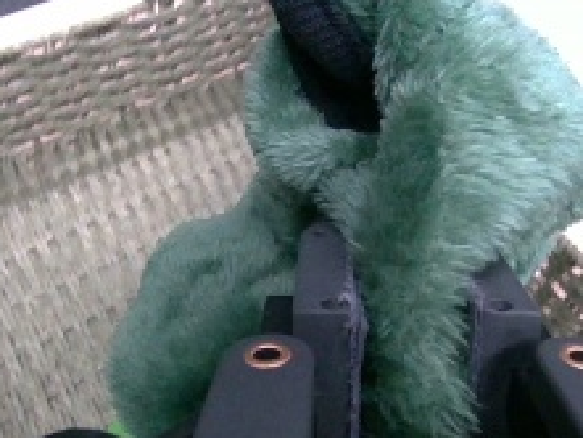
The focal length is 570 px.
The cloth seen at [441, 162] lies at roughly 0.086 m from the camera.
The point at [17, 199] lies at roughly 0.322 m from the camera.
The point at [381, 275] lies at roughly 0.089 m from the camera.
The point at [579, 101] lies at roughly 0.091 m from the camera.
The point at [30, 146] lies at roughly 0.337 m from the camera.
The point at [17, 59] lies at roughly 0.297 m from the camera.
